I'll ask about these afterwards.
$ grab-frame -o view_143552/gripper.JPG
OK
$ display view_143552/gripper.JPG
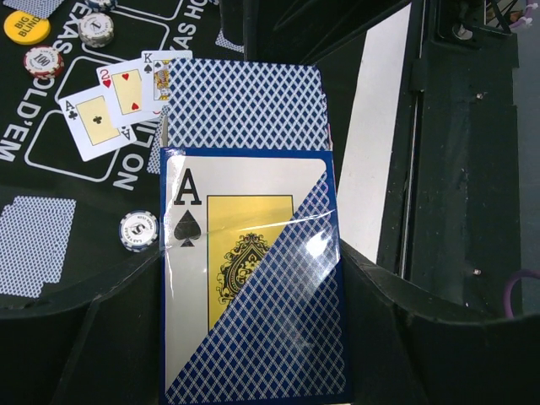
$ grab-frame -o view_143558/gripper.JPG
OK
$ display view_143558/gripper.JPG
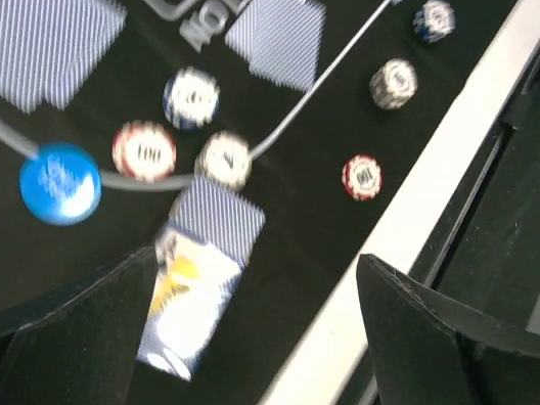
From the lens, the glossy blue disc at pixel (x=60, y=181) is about 10.6 in away.
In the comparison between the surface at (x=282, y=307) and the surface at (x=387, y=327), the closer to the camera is the surface at (x=387, y=327).
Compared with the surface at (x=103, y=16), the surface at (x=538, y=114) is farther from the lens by 8.8 in.
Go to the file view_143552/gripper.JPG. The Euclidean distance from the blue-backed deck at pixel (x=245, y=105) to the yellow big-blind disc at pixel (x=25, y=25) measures 17.2 in.
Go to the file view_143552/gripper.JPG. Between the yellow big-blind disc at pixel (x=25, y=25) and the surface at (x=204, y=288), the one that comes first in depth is the surface at (x=204, y=288).
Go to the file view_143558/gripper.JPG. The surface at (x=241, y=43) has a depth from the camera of 13.9 in.
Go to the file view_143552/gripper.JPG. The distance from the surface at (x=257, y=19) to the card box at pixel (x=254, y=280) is 3.8 in.
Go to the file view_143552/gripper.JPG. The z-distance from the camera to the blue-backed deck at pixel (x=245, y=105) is 5.1 in.
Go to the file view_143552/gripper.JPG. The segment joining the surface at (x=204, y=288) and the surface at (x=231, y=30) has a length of 5.8 in.
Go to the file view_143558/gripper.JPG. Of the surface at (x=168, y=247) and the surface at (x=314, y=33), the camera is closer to the surface at (x=168, y=247).
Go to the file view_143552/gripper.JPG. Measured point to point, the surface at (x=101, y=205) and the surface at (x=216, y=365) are 11.9 in apart.
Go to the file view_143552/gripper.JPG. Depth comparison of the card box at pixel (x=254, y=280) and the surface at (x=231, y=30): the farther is the surface at (x=231, y=30).
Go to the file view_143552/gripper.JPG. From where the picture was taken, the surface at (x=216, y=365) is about 4.1 in away.
